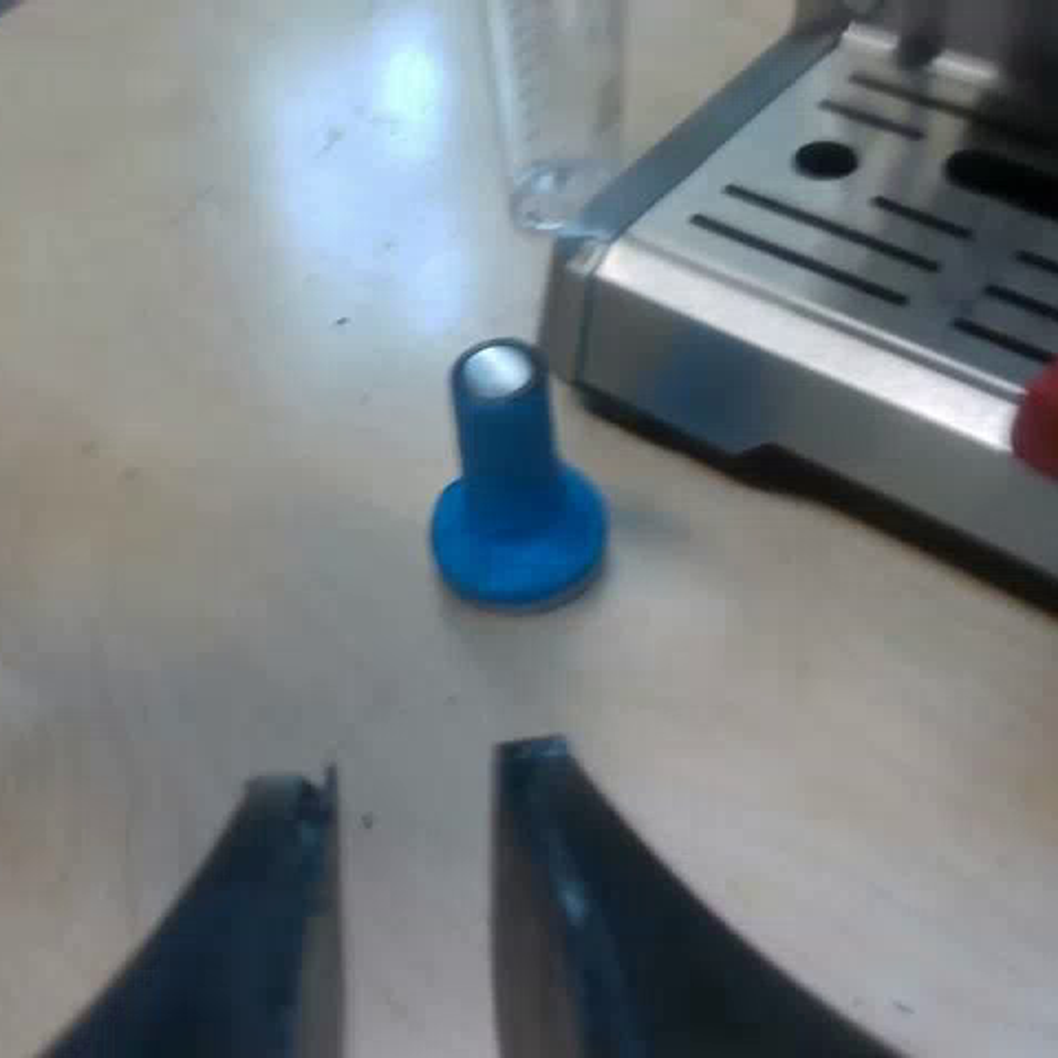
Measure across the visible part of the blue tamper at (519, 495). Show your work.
Real size ≈ 7.5 cm
Edges: (519, 340), (519, 609)
Size in pixels = 609 - 340 = 269 px
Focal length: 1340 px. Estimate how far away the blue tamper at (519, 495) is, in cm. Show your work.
Distance from the camera = focal length · real size / size in pixels = 1340 · 7.5 / 269 = 37.4 cm
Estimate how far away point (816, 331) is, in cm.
34.7
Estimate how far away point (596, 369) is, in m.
0.395
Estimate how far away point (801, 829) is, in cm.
32.1
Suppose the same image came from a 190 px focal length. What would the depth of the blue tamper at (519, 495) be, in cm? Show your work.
Distance from the camera = focal length · real size / size in pixels = 190 · 7.5 / 269 = 5.3 cm
